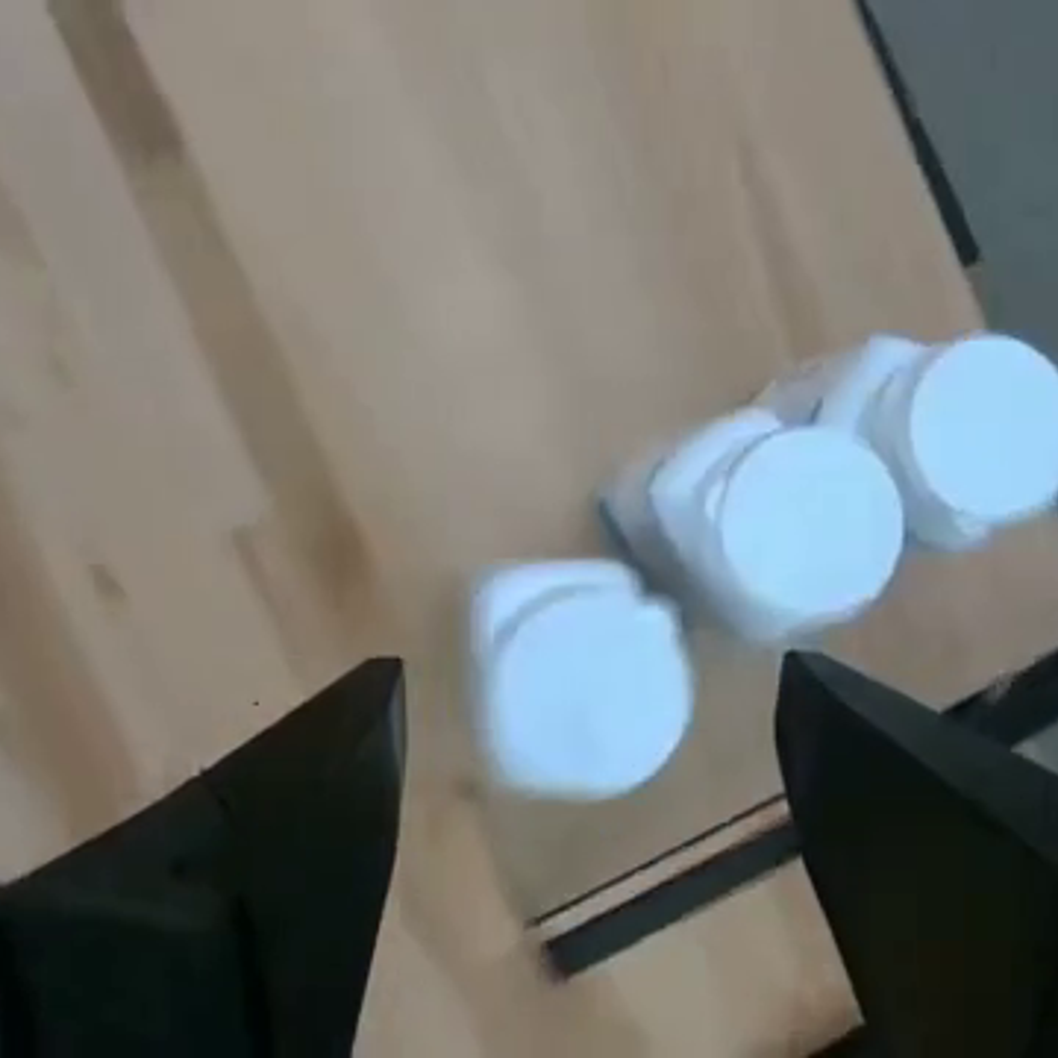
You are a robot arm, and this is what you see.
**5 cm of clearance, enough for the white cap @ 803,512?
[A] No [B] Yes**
[B]

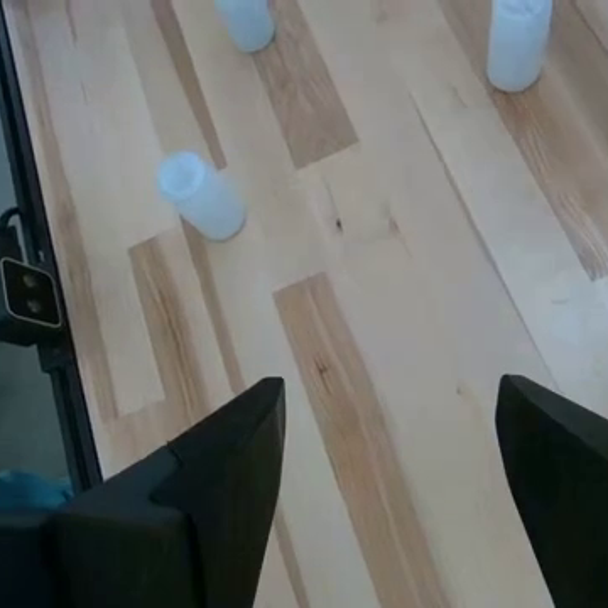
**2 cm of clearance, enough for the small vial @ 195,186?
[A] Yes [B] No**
[B]

